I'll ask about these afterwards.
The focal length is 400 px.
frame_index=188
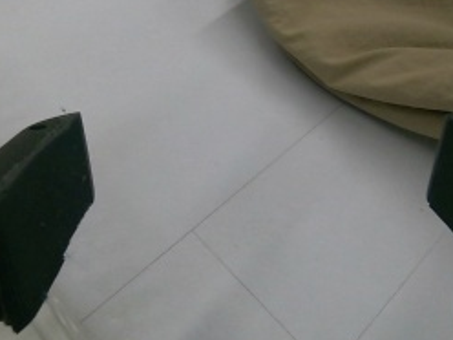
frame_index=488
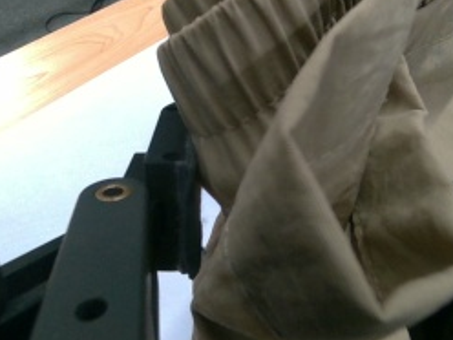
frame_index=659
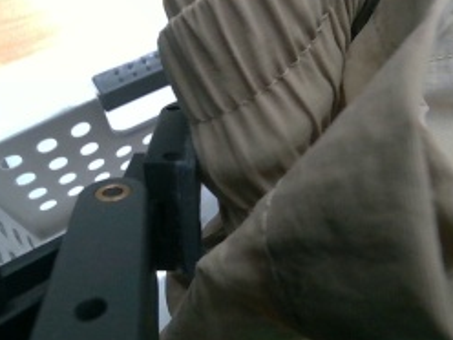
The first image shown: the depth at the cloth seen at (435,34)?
That's 234 mm.
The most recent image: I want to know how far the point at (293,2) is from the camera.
Close to 80 mm.
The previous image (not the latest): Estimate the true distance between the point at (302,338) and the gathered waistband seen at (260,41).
Straight line: 60 mm.
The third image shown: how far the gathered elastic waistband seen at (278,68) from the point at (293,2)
Around 13 mm, point to point.
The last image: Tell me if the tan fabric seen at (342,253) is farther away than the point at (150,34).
No
